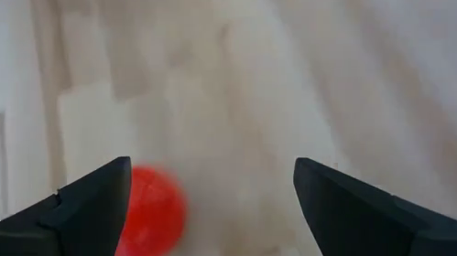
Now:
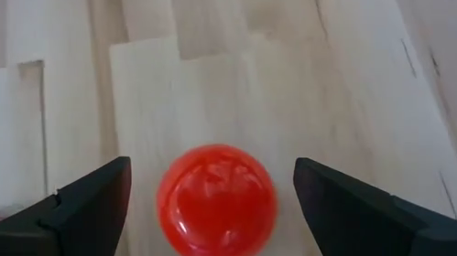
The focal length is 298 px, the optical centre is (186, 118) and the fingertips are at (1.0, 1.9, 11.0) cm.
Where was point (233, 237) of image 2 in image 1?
[144, 238]
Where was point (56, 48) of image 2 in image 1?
[14, 99]
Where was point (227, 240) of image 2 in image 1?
[140, 242]
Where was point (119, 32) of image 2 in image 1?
[65, 80]
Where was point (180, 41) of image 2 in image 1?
[114, 83]
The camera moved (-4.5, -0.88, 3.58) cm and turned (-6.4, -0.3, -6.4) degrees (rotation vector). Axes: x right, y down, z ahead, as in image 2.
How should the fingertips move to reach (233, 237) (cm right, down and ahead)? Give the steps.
In image 1: (144, 238)
Lens distortion: small
Corrected for the turn = (144, 238) rotated by (6.4, 0.3, 6.4) degrees = (136, 196)
Shift in x = 136 - 233 = -97 px
Pixels from centre = 136 - 186 = -50 px
Depth = (focal length × move right - pixels from centre × move ahead) / shift = (298 × (-4.5) - (-50) × 3.58) / (-97) = (-1341 - (-179)) / (-97) = -1162 / (-97) = 12.0 cm
Right of the camera = (x - centre x) × depth / focal length = (233 - 186) × 12.0 / 298 = 1.9 cm
Down from the camera = (y - centre y) × depth / focal length = (237 - 118) × 12.0 / 298 = 4.8 cm
From the fingertips = (right, down, depth) - fingertips = (1.9, 4.8, 12.0) - (1.0, 1.9, 11.0) = (0.9, 2.9, 1.0) cm
Between the fingers? no
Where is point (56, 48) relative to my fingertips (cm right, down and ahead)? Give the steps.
In image 1: (14, 99)
Lens distortion: small
Corrected for the turn = (14, 99) rotated by (6.4, 0.3, 6.4) degrees = (18, 46)
Shift in x = 18 - 56 = -38 px
Pixels from centre = 18 - 186 = -168 px
Depth = (focal length × move right - pixels from centre × move ahead) / shift = (298 × (-4.5) - (-168) × 3.58) / (-38) = (-1341 - (-601.44)) / (-38) = -739.56 / (-38) = 19.5 cm
Right of the camera = (x - centre x) × depth / focal length = (56 - 186) × 19.5 / 298 = -8.5 cm
Down from the camera = (y - centre y) × depth / focal length = (48 - 118) × 19.5 / 298 = -4.6 cm
From the fingertips = (right, down, depth) - fingertips = (-8.5, -4.6, 19.5) - (1.0, 1.9, 11.0) = (-9.5, -6.5, 8.5) cm
Between the fingers? no
